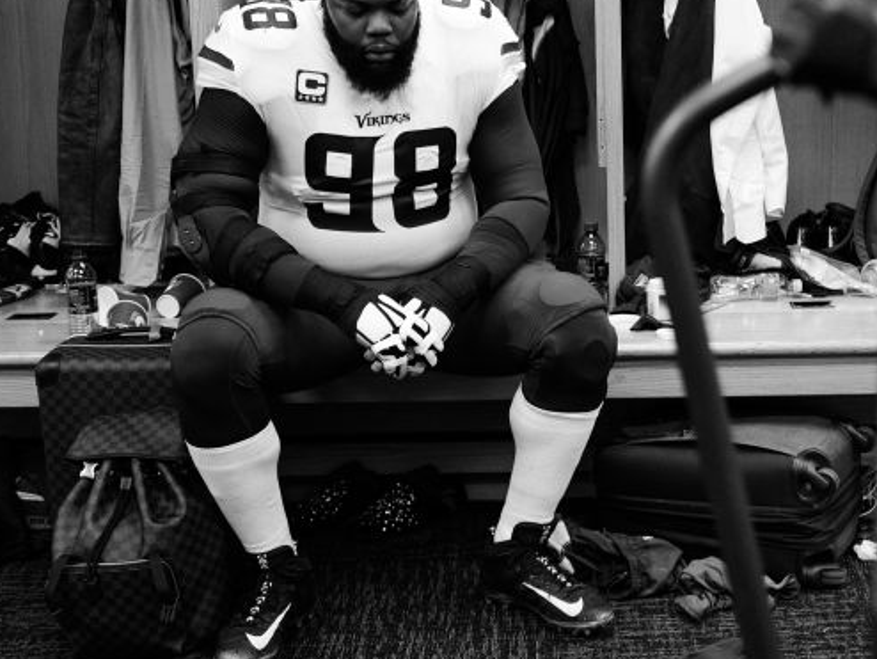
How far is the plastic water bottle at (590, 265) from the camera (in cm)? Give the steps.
Edge pixels: (596, 223), (596, 292)
True size ≈ 15.0 cm
Apparent size = 292 - 223 = 69 px
Focal length ≈ 1440 px
Depth = focal length * true size / apparent size = 1440 * 15.0 / 69 = 313.0 cm
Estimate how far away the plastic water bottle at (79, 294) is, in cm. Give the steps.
Edge pixels: (77, 253), (83, 335)
True size ≈ 17.9 cm
Apparent size = sqrt((83 - 77)^2 + (335 - 253)^2) = 82 px
Depth = focal length * true size / apparent size = 1440 * 17.9 / 82 = 314.3 cm
